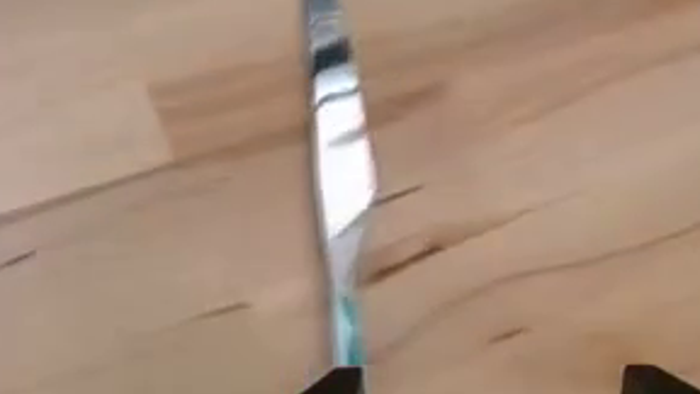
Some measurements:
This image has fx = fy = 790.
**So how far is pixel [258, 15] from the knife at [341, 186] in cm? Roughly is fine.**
Around 6 centimetres

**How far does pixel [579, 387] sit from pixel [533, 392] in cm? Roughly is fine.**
Around 2 centimetres

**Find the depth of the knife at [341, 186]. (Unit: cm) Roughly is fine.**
Around 24 centimetres

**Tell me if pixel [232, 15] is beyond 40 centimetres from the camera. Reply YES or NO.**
NO

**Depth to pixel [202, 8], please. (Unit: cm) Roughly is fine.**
Around 24 centimetres

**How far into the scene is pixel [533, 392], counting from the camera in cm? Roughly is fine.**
Around 25 centimetres

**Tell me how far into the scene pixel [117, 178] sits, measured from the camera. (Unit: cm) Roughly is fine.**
Around 23 centimetres

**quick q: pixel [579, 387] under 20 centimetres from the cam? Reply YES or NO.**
NO

